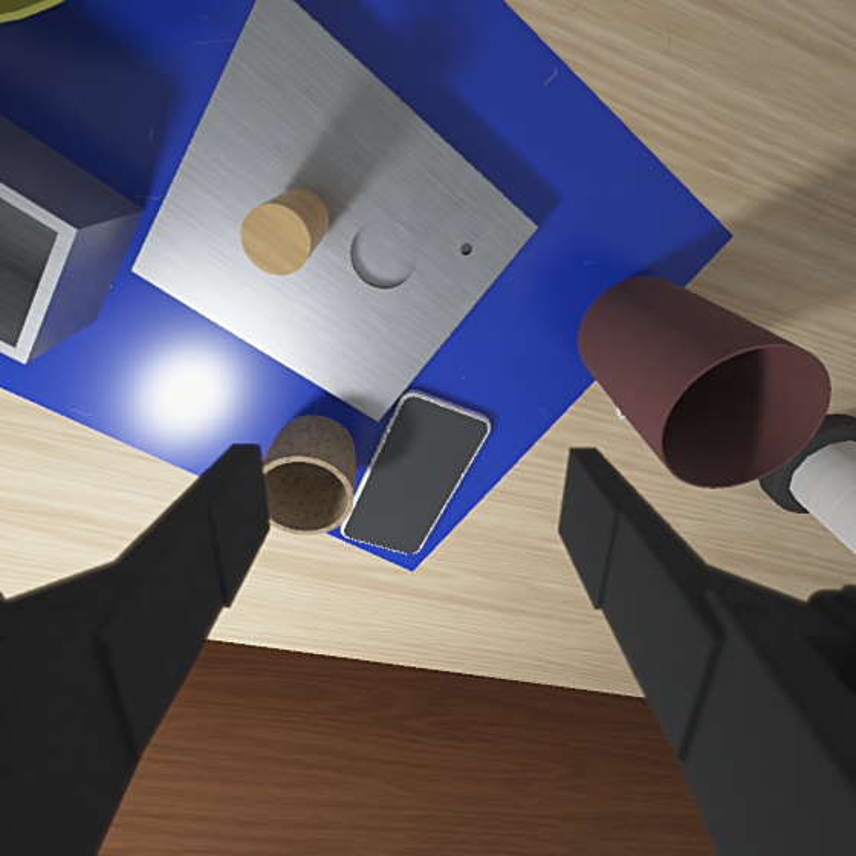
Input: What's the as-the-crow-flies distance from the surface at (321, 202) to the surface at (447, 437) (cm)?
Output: 18.1 centimeters
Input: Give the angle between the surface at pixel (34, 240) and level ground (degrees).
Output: 0°
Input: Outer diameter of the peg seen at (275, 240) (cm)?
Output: 3.0 centimeters
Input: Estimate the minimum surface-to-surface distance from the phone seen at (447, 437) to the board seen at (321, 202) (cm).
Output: 0.6 centimeters
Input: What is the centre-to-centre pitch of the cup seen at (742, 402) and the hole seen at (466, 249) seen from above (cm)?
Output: 13.6 centimeters
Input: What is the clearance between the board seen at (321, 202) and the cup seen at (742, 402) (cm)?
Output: 6.8 centimeters
